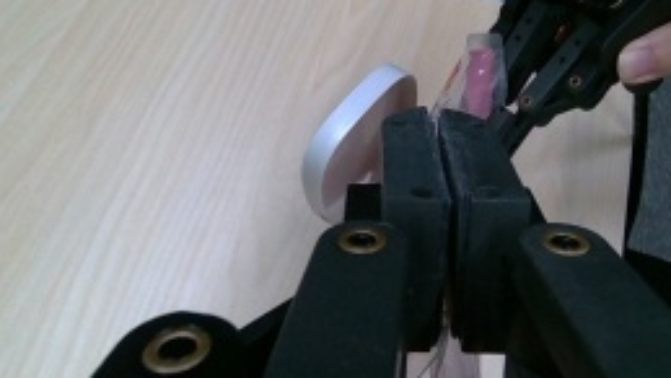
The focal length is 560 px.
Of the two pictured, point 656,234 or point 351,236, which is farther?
point 656,234

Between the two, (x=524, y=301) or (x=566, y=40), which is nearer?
(x=524, y=301)

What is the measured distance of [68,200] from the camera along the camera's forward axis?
0.428 meters

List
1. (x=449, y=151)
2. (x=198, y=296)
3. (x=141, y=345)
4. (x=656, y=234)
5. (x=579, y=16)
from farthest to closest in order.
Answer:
(x=656, y=234) → (x=198, y=296) → (x=579, y=16) → (x=449, y=151) → (x=141, y=345)

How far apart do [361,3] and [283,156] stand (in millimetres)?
165

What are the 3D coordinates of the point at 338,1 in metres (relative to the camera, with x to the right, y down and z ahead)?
(0.003, -0.168, 0.496)

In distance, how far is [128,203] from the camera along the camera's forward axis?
426 mm

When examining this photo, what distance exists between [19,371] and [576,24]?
38.9 cm

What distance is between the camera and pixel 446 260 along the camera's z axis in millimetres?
89

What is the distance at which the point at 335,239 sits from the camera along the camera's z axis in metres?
0.077

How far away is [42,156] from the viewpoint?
44.4 centimetres

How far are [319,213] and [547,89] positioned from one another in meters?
0.125

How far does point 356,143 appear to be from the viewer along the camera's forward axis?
0.832ft

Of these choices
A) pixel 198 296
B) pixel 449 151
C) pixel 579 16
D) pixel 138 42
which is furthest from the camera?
pixel 138 42

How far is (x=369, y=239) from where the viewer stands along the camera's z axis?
7.8cm

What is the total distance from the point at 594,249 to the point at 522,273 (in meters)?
0.010

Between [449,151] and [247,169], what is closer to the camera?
[449,151]

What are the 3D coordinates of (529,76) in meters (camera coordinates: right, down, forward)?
(0.099, -0.057, 0.275)

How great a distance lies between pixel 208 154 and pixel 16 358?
179 millimetres

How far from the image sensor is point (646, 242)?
1026 mm

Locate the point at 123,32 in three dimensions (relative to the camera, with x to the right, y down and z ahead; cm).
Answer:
(-17.8, -13.3, 49.0)

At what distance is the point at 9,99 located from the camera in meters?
0.467

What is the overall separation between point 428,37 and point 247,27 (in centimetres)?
15.6
